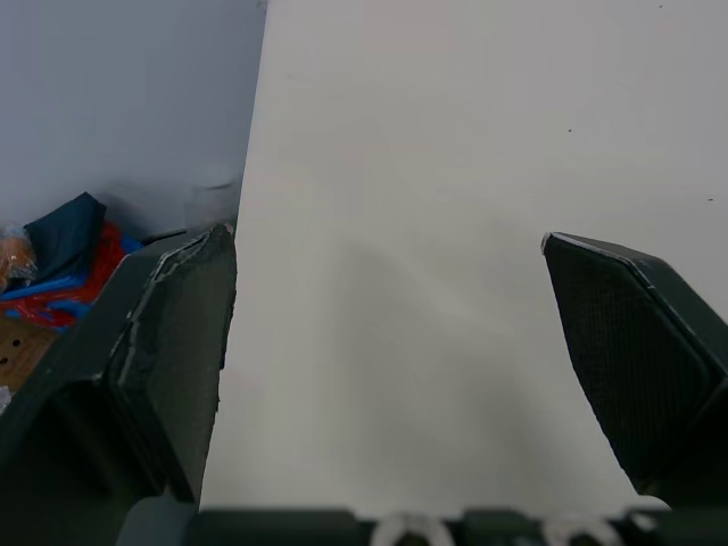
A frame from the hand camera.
[request] i need the depth for point (367, 243)
1. 0.015 m
2. 0.072 m
3. 0.157 m
4. 0.033 m
[reply] 3. 0.157 m
[request] Please tell me the depth of point (609, 306) as seen from the camera.
1. 0.074 m
2. 0.036 m
[reply] 1. 0.074 m
[request] What's the camera's distance to point (151, 183)?
1. 0.463 m
2. 0.823 m
[reply] 2. 0.823 m
